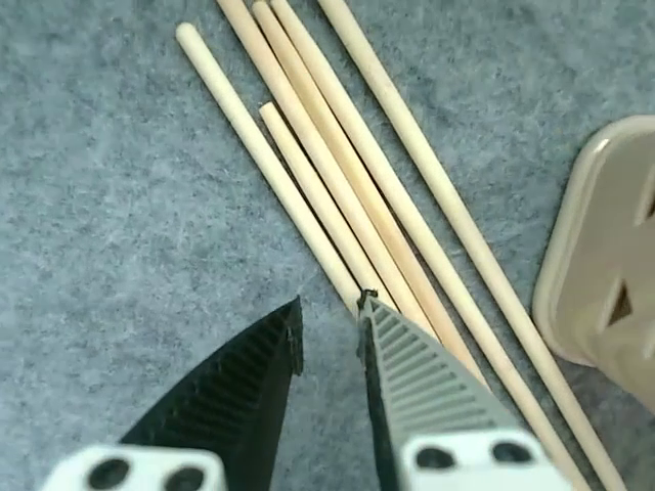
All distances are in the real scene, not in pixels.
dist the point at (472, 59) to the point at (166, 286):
11 cm
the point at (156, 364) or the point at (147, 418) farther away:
The point at (156, 364)
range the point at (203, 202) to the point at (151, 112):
3 cm
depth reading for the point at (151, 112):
12 cm
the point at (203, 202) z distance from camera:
13 cm
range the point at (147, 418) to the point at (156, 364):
5 cm
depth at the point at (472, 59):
13 cm
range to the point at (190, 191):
13 cm
